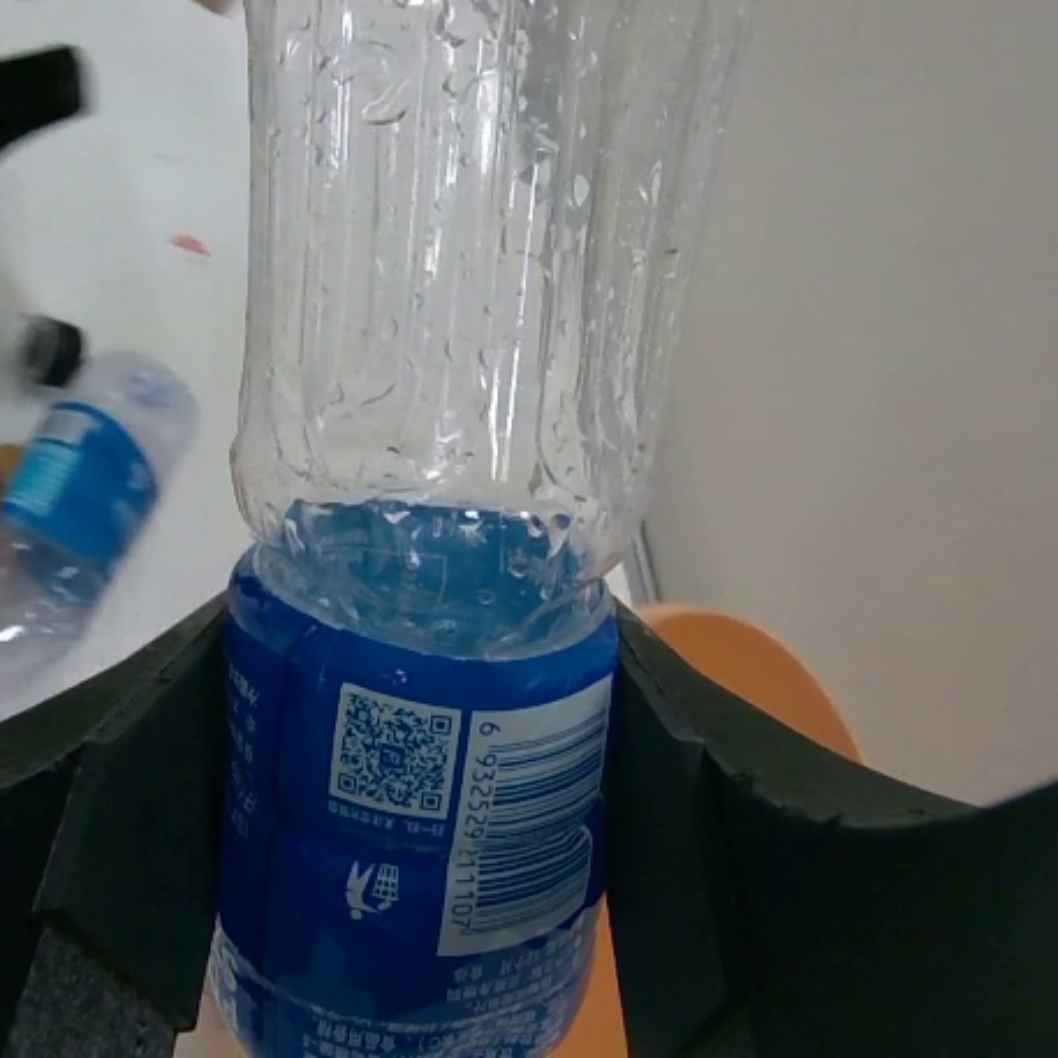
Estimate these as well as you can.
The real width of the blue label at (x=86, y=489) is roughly 5.7 centimetres.
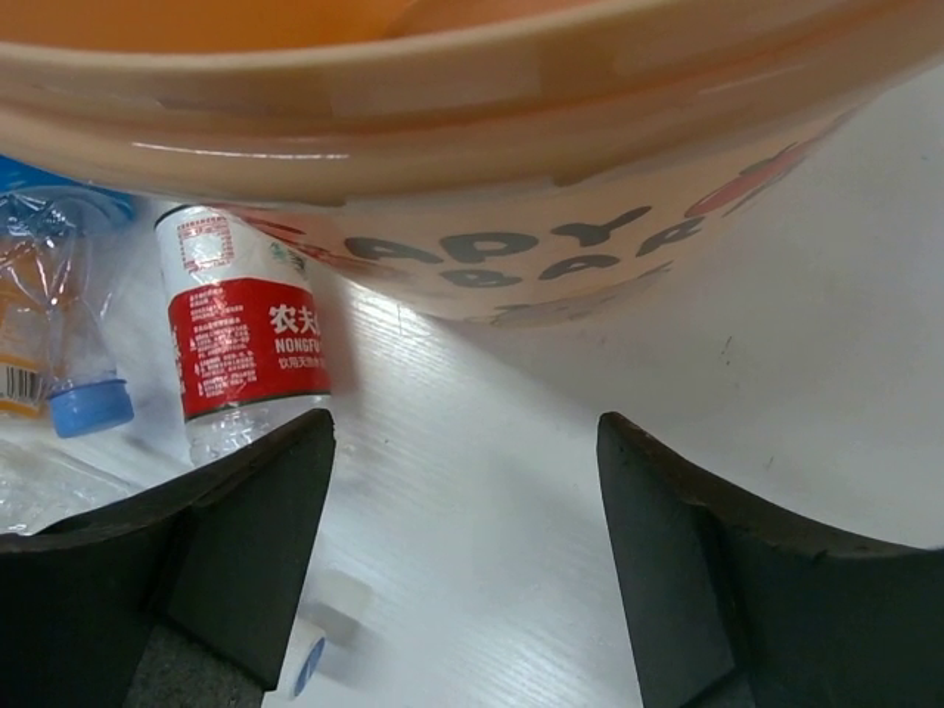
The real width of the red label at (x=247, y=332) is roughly 6.0 centimetres.
